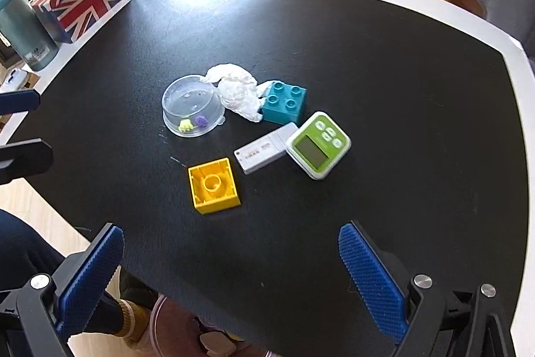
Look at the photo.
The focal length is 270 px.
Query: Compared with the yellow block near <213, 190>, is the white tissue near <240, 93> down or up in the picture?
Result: Up.
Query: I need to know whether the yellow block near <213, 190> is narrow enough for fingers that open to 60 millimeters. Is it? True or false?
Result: True.
